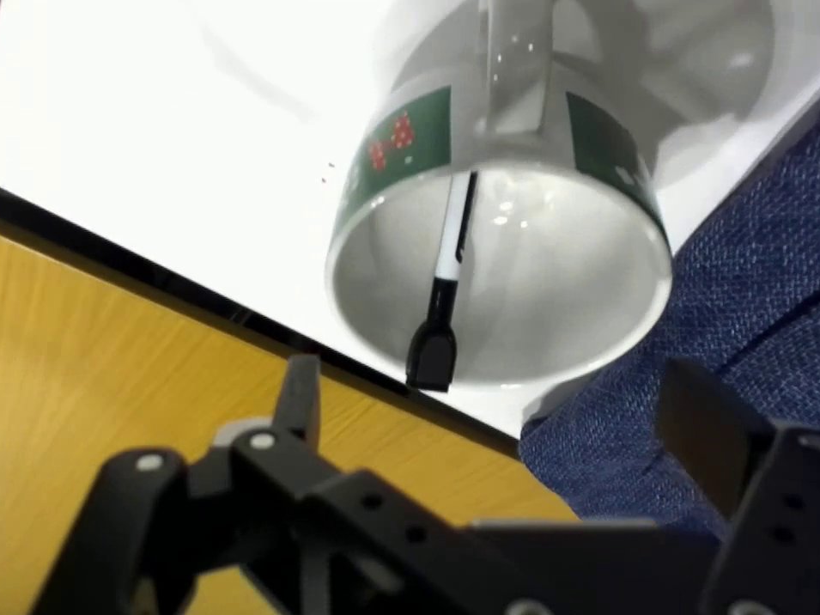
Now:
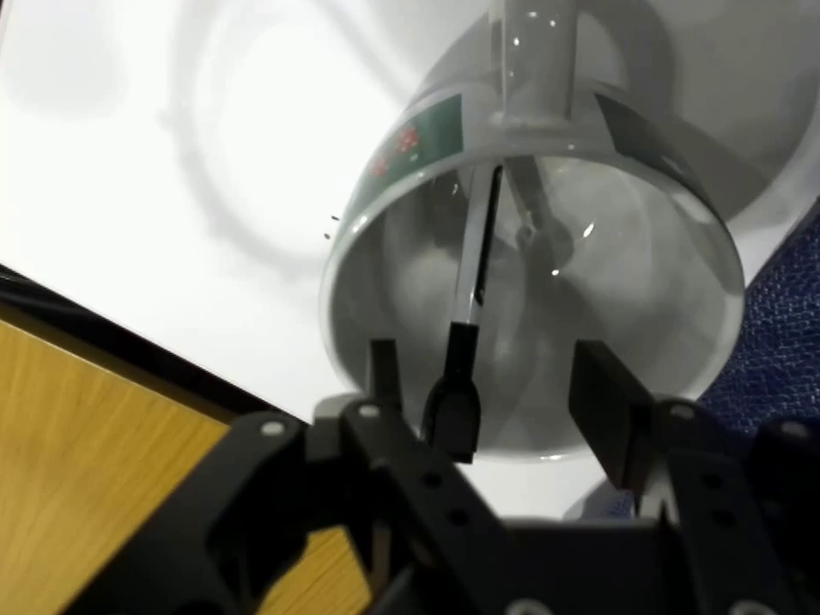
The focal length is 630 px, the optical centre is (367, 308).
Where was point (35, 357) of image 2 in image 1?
[53, 277]
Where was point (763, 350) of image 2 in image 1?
[698, 289]
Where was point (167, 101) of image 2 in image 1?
[174, 59]
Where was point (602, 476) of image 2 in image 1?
[559, 380]
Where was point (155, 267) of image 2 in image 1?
[164, 203]
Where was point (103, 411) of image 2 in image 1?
[117, 323]
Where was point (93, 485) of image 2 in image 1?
[109, 382]
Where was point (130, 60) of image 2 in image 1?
[138, 20]
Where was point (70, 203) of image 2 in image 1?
[83, 145]
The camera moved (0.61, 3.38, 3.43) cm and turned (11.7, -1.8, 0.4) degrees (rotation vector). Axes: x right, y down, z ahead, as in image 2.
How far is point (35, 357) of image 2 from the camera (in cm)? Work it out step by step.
Same point in image 1: (53, 277)
Lens distortion: small
Without the rotation = (53, 277) rotated by (-11.7, 1.8, -0.4) degrees = (74, 408)
Shift in y = 408 - 357 = 51 px
Pixels from centre = 408 - 308 = 100 px
Depth = (focal length · move down - pixels from centre · move ahead) / shift = (630 · 3.38 - 100 · 3.43) / 51 = (2129.4 - 343) / 51 = 1786.4 / 51 = 35.0 cm
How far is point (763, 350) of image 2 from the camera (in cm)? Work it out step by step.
Same point in image 1: (698, 289)
Lens distortion: small
Without the rotation = (698, 289) rotated by (-11.7, 1.8, -0.4) degrees = (729, 417)
Shift in y = 417 - 350 = 67 px
Pixels from centre = 417 - 308 = 109 px
Depth = (focal length · move down - pixels from centre · move ahead) / shift = (630 · 3.38 - 109 · 3.43) / 67 = (2129.4 - 373.87) / 67 = 1755.53 / 67 = 26.2 cm
